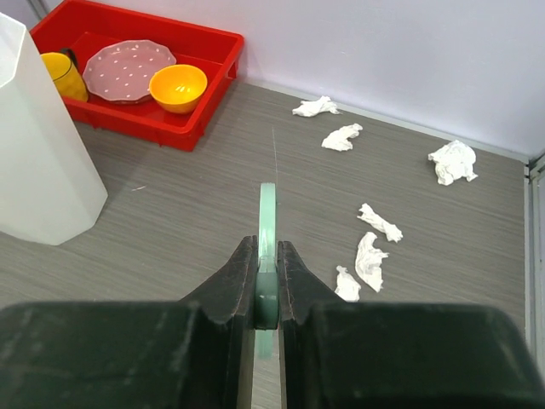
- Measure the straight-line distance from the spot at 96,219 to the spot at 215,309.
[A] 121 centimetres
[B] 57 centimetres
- B
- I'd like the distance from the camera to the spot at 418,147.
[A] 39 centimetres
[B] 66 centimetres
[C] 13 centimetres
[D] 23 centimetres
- B
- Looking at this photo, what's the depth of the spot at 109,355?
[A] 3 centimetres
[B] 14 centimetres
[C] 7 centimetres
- A
